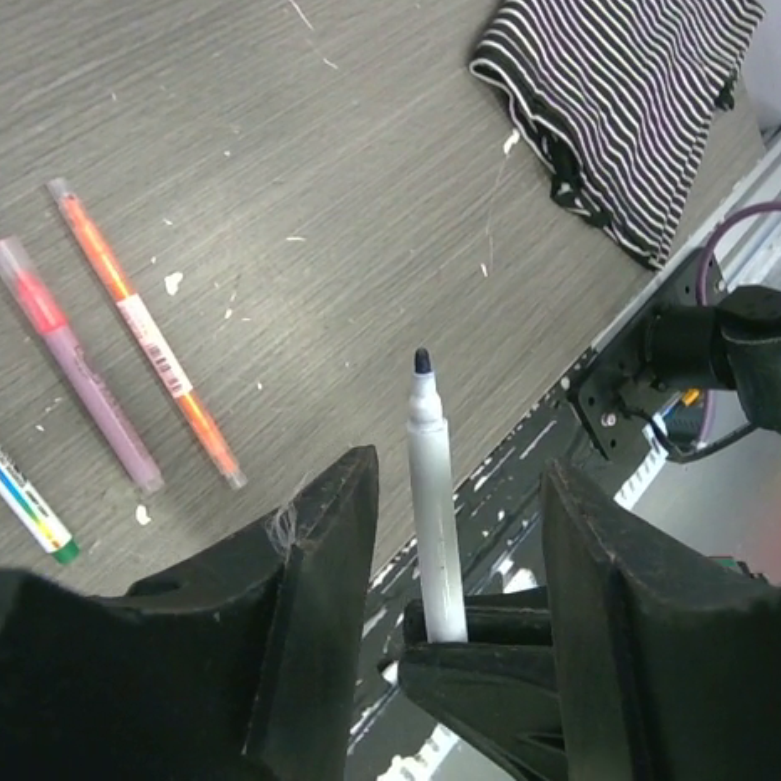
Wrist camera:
Suppose you tipped the photo onto its side so its top edge faced right. Which of the white pen seen at (x=429, y=429) or the orange pen seen at (x=98, y=252) would sit nearer the left edge?

the white pen

If the orange pen seen at (x=98, y=252) were shoved to the right across the picture, would it head toward the middle or the edge?

the middle

If things can only be pushed leftward in the camera's view, which of the white pen seen at (x=429, y=429) or the orange pen seen at (x=98, y=252) should be pushed to widen the gap between them?

the orange pen

If the photo were flipped upside down, which of the orange pen seen at (x=98, y=252) or the white pen seen at (x=429, y=429) would end up nearer the top edge?

the white pen

